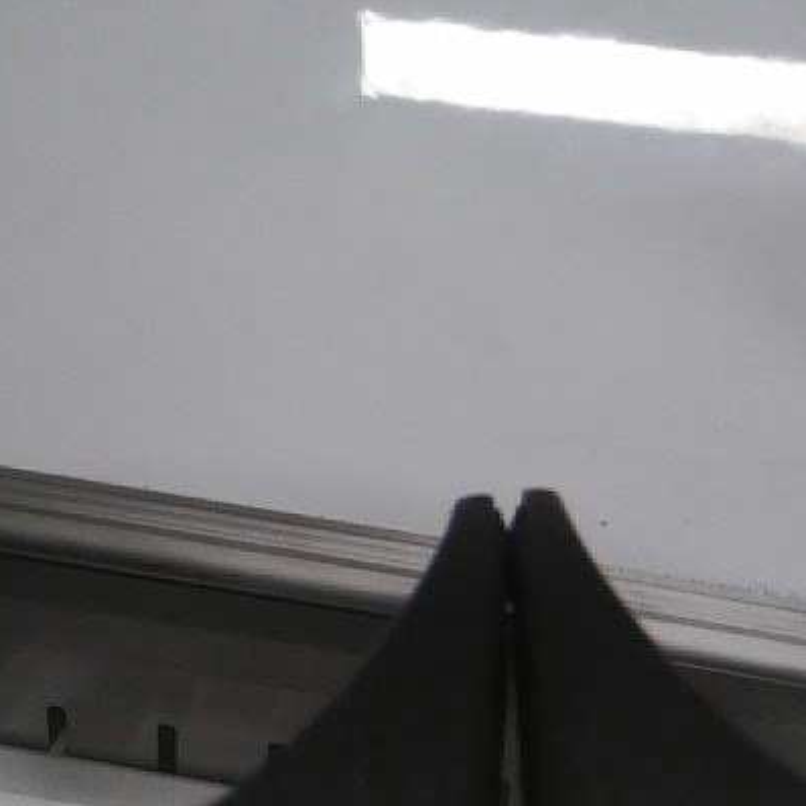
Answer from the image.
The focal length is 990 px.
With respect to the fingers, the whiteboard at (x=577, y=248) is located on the right.
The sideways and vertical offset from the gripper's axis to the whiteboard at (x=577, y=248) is 2.3cm to the right and 2.0cm down.
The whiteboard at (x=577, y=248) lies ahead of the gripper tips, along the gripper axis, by 18.7cm.
